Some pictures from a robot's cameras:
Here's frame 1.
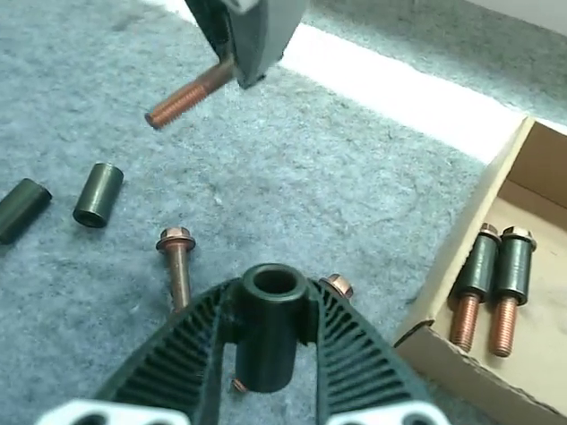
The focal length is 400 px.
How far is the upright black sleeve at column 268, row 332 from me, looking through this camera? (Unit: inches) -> around 4 in
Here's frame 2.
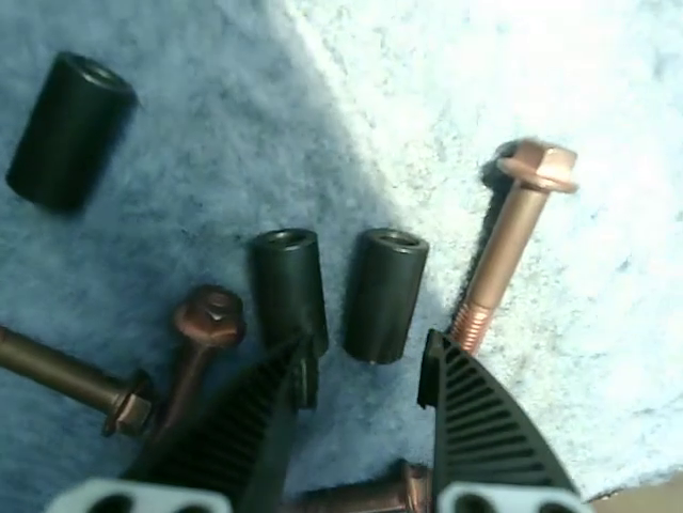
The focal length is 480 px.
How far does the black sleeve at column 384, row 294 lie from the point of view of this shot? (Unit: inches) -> around 5 in
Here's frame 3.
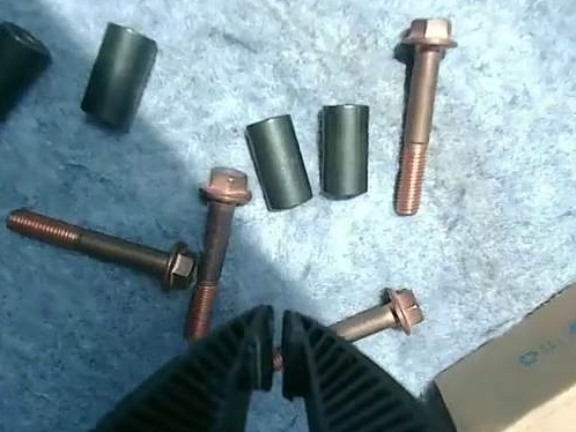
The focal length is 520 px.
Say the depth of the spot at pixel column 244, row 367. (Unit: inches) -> around 4 in
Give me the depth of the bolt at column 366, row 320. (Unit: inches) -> around 8 in
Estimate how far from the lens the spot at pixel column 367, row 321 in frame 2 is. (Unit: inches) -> around 5 in
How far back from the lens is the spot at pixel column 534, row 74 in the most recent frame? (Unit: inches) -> around 8 in
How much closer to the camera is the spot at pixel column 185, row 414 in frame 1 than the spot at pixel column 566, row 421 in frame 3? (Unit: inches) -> 6 in
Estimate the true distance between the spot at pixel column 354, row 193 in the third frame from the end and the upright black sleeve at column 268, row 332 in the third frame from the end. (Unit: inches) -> around 6 in
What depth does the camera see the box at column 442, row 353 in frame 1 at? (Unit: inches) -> around 7 in
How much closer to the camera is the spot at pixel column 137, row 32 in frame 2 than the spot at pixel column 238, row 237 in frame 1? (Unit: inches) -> 5 in
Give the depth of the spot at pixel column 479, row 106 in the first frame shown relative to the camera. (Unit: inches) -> around 12 in
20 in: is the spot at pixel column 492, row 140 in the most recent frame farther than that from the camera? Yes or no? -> no
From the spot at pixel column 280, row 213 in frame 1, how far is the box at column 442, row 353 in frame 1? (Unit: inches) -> around 5 in
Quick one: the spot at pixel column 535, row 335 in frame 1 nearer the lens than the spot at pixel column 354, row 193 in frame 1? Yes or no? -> yes
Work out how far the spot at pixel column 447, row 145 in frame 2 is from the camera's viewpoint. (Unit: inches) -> around 5 in
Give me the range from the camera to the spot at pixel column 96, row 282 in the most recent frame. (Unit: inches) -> around 9 in
